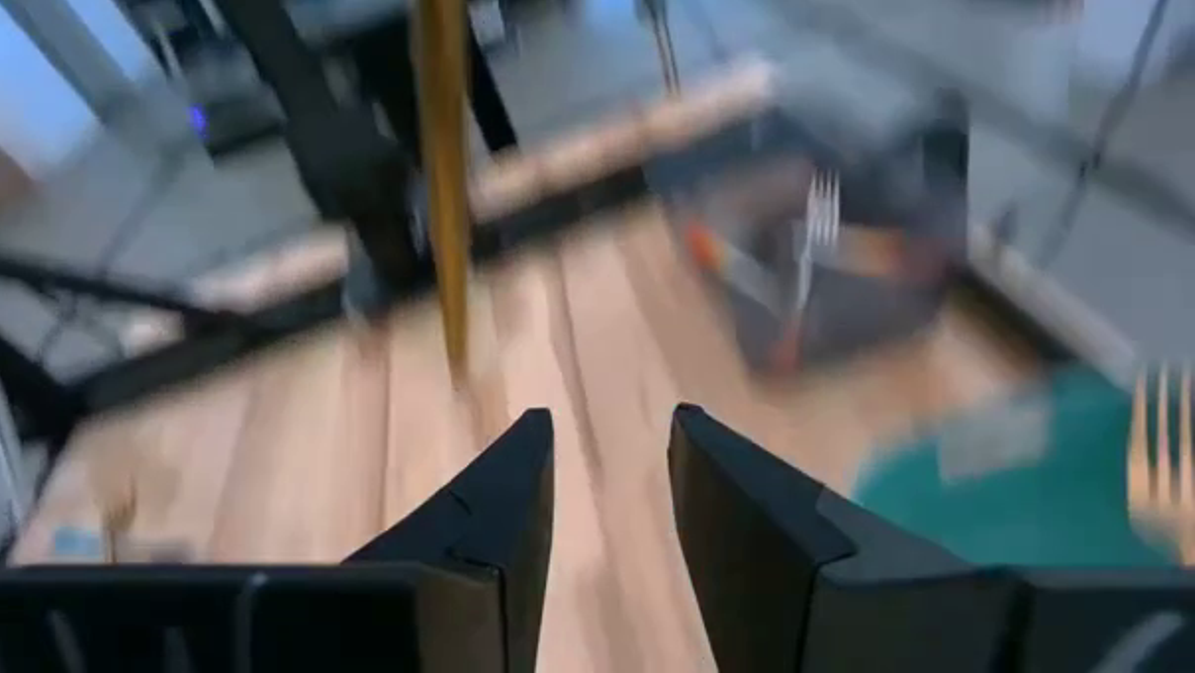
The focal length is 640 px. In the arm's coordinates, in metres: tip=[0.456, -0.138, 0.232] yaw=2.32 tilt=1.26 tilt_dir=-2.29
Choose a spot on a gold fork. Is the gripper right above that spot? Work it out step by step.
Gold fork: pixel (1162, 478)
Spot straight below the gripper: below the picture
Gap right in the picture ~ 0.169 m
Gap up in the picture ~ 0.071 m
Picture right, in the arm's axes = (cos(yaw), sin(yaw)) = (cos(2.32), sin(2.32)) = (-0.681, 0.732)
Picture up, in the arm's axes = (-sin(yaw), cos(yaw)) = (-0.732, -0.681)
Move = gap right * picture right + gap up * picture up = 0.169 * (-0.681, 0.732) + 0.071 * (-0.732, -0.681) = (-0.167, 0.075) m
New position = tip + move = (0.456, -0.138) + (-0.167, 0.075) = (0.289, -0.063) m
Distance to move = sqrt((-0.167)**2 + 0.075**2) = 0.183 m
Lined up (within 0.02 m)? 0.183 >= 0.02, so no
